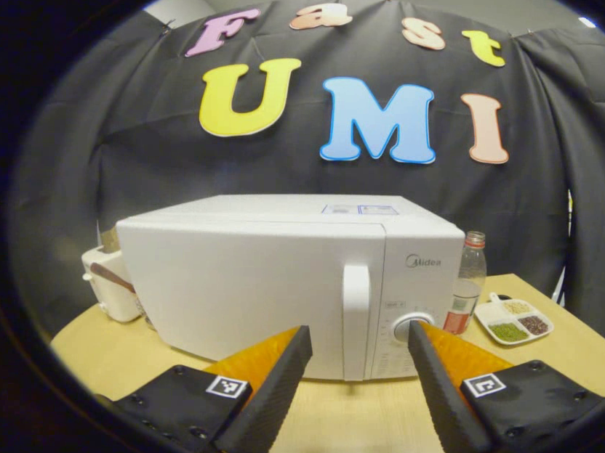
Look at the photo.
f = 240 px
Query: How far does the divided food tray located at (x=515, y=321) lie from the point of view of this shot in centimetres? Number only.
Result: 29.8
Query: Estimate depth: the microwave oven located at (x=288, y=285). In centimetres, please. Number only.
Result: 21.5
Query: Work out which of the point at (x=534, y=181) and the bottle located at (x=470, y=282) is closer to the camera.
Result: bottle located at (x=470, y=282)
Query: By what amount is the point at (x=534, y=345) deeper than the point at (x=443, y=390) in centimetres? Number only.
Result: 15.8
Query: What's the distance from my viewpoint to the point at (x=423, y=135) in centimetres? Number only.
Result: 62.2
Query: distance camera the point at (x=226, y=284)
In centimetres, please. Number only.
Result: 22.9
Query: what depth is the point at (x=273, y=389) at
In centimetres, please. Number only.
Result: 7.8
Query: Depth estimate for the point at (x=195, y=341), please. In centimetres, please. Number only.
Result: 28.1
